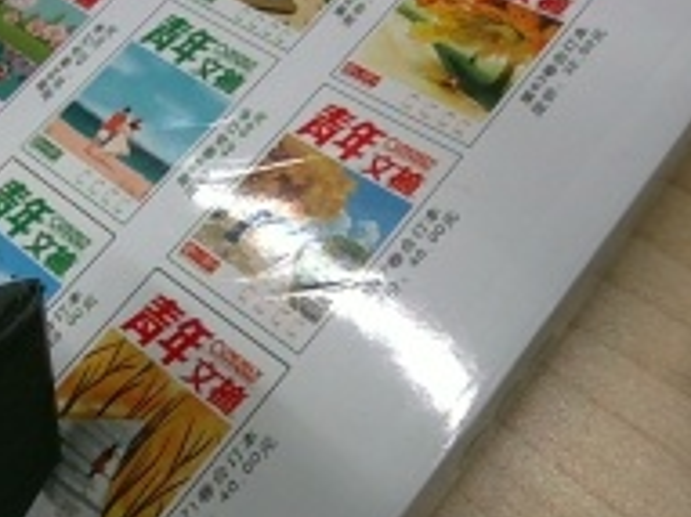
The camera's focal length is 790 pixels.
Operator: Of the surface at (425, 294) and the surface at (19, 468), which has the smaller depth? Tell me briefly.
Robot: The nearer one is the surface at (19, 468).
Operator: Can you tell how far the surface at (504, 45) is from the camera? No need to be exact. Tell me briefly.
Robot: It's 113 millimetres away.
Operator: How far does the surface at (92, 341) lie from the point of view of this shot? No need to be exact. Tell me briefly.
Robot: I'd estimate 103 millimetres.
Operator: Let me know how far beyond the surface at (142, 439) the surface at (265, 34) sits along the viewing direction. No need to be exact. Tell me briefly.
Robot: Approximately 26 millimetres.
